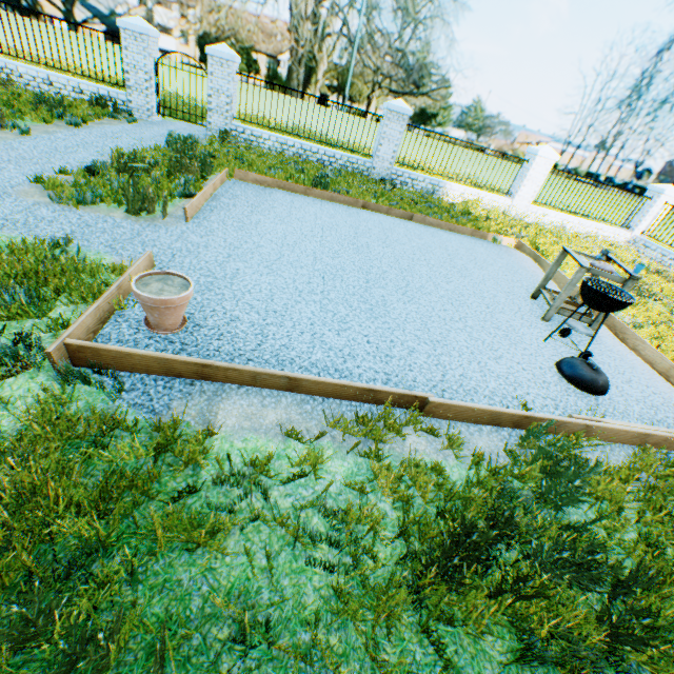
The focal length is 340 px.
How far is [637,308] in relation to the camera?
7516mm

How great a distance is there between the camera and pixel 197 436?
2.37 meters

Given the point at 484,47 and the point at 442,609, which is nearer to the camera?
the point at 442,609

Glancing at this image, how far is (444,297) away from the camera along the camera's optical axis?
526 centimetres

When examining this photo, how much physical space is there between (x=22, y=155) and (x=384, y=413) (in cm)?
785

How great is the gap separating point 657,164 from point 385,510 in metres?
70.2

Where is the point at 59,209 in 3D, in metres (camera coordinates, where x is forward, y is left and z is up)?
(4.88, 4.01, 1.85)

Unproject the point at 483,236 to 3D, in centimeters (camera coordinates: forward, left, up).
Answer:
(902, -393, 269)

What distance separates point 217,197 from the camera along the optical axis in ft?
21.8

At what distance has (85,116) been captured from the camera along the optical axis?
9070 millimetres

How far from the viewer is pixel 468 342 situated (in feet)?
14.2

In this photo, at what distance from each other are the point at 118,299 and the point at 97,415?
54.4 inches

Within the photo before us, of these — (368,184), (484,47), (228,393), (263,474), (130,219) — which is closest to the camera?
(263,474)

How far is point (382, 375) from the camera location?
3477 millimetres

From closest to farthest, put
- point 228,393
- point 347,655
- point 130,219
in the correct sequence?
point 347,655 < point 228,393 < point 130,219

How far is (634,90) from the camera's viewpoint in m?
46.8

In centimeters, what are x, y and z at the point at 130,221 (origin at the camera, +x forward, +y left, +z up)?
(509, 313, 174)

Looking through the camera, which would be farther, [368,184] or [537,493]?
[368,184]

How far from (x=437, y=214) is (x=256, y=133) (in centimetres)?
664

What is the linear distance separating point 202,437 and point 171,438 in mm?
227

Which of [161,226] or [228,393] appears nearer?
[228,393]

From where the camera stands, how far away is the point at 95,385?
8.66 feet

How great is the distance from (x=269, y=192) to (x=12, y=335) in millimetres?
5865
